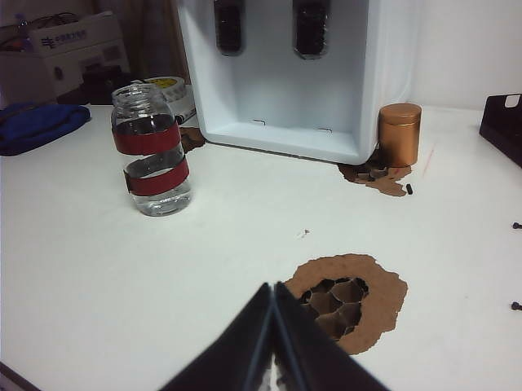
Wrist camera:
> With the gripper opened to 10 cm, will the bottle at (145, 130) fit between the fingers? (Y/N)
Y.
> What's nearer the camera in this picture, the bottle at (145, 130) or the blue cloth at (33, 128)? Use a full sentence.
Comparing how far the bottle at (145, 130) and the blue cloth at (33, 128) are from the camera, the nearer is the bottle.
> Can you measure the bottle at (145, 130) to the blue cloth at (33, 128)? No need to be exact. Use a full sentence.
The blue cloth at (33, 128) lies at a distance from the bottle at (145, 130) of about 39 cm.
